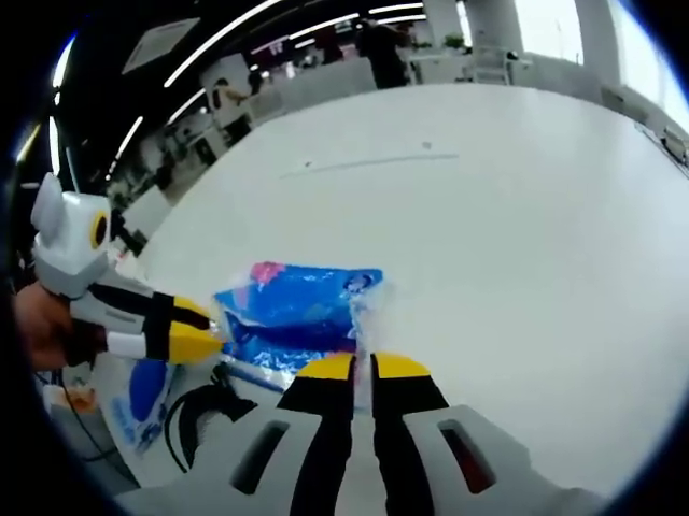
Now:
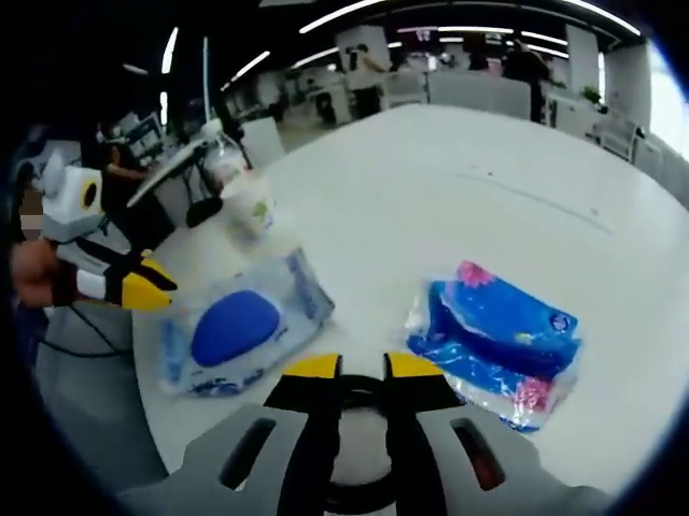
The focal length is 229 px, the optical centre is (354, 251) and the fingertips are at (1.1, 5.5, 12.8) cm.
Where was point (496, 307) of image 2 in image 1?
[286, 294]
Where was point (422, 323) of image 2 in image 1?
[227, 332]
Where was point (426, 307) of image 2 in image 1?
[224, 317]
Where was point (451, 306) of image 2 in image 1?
[232, 310]
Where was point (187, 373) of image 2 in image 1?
[136, 431]
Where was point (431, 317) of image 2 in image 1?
[230, 324]
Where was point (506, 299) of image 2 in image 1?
[298, 282]
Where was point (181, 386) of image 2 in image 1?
[136, 441]
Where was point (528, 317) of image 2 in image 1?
[319, 291]
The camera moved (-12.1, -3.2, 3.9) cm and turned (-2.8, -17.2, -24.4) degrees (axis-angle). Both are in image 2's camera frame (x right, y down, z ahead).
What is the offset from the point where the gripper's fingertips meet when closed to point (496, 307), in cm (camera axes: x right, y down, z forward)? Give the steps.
In image 1: (286, 294)
Lens distortion: too large to triangulate
Depth by eye ≈ 15.4 cm
Right of the camera ≈ 11.4 cm
Down from the camera ≈ 4.5 cm
From the fingertips = (right, down, depth) - fingertips = (11.4, 4.5, 15.4) - (1.1, 5.5, 12.8) = (10.3, -1.0, 2.6) cm
Between the fingers? no
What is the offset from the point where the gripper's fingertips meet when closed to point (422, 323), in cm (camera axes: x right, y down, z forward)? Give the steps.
In image 1: (227, 332)
Lens distortion: too large to triangulate
Depth by eye ≈ 15.4 cm
Right of the camera ≈ 4.9 cm
Down from the camera ≈ 5.1 cm
From the fingertips = (right, down, depth) - fingertips = (4.9, 5.1, 15.4) - (1.1, 5.5, 12.8) = (3.8, -0.4, 2.6) cm
Between the fingers? no
